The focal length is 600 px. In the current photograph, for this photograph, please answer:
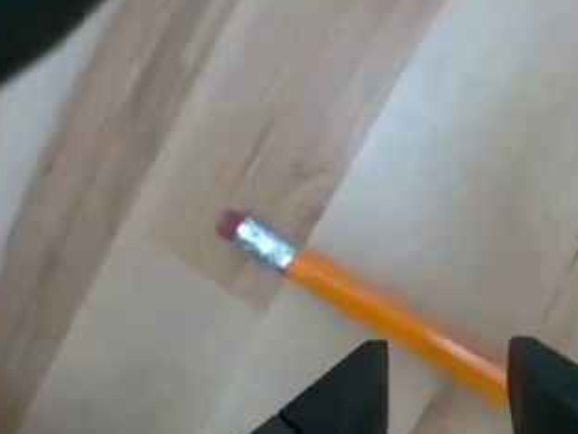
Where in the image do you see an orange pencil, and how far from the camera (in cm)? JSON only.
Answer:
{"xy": [354, 301], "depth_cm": 13.9}

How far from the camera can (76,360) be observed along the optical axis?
166 millimetres

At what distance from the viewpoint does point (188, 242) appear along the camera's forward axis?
0.155 m

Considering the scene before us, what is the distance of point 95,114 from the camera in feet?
0.538

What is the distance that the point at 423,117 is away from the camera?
13.5cm

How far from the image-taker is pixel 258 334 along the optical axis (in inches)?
5.86

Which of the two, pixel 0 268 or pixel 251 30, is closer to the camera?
pixel 251 30

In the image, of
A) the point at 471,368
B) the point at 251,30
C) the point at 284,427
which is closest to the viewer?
the point at 284,427

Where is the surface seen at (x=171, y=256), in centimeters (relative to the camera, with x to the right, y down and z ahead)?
(-2.8, 1.0, 15.7)

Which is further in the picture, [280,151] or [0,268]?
[0,268]

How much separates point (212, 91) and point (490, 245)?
0.250 ft

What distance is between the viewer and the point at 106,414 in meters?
0.163

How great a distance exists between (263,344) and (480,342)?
0.052 metres

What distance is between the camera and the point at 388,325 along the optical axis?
0.446 ft

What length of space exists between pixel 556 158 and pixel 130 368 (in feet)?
0.384

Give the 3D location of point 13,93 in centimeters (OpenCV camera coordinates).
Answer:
(-7.0, -3.1, 17.2)

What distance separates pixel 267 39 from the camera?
0.148 metres

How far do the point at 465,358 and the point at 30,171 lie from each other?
12.1 cm
